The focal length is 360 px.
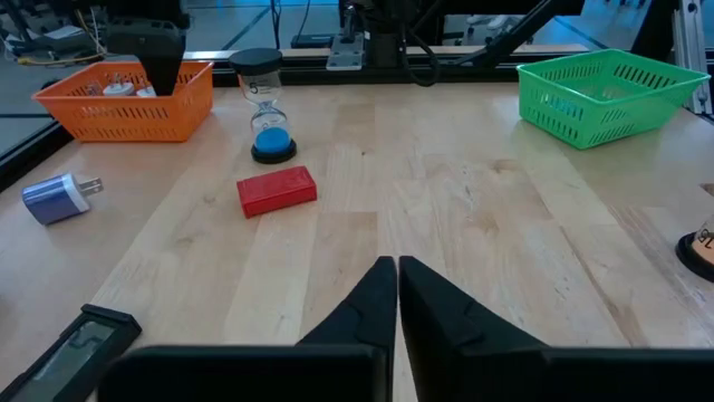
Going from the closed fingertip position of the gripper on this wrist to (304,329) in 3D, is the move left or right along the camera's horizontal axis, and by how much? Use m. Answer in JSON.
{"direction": "left", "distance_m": 0.043}

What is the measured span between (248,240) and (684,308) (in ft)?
0.952

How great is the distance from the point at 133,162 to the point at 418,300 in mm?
380

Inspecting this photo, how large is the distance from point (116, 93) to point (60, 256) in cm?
24.1

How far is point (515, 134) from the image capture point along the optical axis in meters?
0.390

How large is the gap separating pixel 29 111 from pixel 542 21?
3.122 m

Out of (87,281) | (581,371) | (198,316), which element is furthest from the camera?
(87,281)

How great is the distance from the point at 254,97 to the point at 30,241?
20.9cm

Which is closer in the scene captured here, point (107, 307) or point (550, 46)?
point (107, 307)

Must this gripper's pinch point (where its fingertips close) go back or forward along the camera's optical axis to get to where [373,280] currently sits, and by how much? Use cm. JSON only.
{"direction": "back", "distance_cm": 2.3}

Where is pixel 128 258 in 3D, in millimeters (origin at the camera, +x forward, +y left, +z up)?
(262, 169, -39)

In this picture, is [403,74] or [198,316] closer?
[198,316]

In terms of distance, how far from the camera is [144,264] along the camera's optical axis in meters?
0.258

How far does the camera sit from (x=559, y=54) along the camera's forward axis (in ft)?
1.789

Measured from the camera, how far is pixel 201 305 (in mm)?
229

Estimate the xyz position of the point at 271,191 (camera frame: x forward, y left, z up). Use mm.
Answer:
(296, 72, 11)

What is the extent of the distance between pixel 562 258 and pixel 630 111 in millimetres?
195

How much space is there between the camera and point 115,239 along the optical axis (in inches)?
10.95

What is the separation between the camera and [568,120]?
0.356 meters

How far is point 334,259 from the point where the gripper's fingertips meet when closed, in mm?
151

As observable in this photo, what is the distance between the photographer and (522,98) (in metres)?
0.400

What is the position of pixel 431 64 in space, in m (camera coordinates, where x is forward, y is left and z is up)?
(0.503, -0.100, 0.197)

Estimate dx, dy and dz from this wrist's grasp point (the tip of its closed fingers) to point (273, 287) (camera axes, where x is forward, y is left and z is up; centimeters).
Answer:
(12.9, 6.7, -3.5)

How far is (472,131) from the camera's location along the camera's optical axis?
399 millimetres

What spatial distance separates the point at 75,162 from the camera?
0.368 m

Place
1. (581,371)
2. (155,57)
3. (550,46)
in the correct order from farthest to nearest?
(550,46) → (155,57) → (581,371)

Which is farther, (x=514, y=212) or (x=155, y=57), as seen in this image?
(x=155, y=57)
